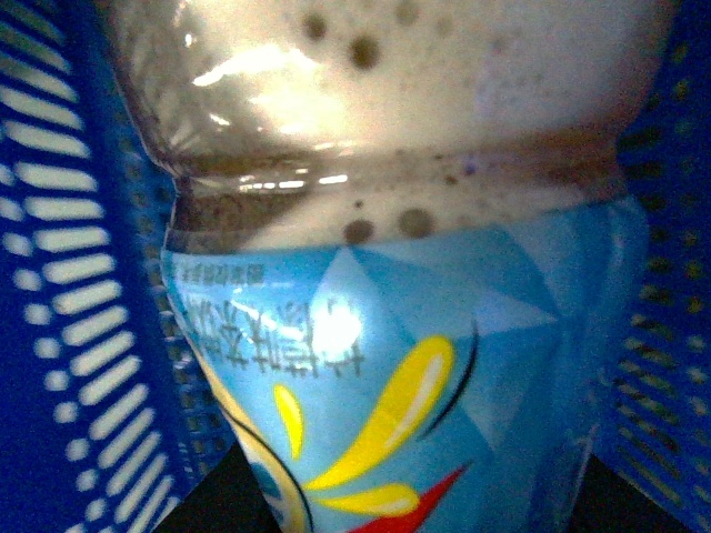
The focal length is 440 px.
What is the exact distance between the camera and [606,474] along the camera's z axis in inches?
2.86

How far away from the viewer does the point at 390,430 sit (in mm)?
63

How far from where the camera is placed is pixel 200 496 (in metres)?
0.070

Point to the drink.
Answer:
(400,368)

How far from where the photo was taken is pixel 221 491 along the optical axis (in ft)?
0.234
